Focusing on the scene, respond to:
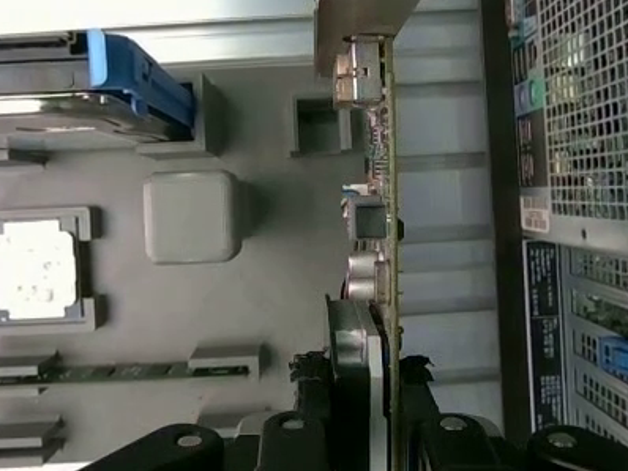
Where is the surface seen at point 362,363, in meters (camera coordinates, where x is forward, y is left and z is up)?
(0.142, -0.011, -0.029)

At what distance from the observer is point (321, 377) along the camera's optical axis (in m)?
0.14

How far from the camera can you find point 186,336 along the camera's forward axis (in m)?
0.34

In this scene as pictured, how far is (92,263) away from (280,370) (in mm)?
116

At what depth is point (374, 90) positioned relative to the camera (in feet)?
0.47

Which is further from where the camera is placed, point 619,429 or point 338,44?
point 619,429

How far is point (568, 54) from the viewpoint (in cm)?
25.3

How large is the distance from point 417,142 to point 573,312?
12.0 centimetres

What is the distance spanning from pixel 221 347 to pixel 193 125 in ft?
0.40

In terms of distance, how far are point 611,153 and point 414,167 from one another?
128 millimetres

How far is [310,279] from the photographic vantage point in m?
0.34

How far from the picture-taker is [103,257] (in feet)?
1.10

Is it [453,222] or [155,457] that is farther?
[453,222]

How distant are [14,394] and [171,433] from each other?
0.810 feet

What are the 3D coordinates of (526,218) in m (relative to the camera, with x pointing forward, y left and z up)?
(0.316, -0.109, 0.009)

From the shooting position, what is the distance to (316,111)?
0.31 metres

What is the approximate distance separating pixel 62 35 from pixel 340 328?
120mm

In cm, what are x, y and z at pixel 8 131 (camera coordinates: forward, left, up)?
(22.5, 11.1, 3.8)

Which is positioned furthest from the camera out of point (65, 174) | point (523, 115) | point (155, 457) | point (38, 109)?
point (65, 174)

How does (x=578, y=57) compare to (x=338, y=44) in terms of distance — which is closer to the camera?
(x=338, y=44)

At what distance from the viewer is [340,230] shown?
336 mm

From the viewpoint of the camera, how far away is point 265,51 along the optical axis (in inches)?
13.22

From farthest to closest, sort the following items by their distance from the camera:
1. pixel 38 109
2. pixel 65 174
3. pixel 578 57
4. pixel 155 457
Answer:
pixel 65 174 > pixel 578 57 > pixel 38 109 > pixel 155 457
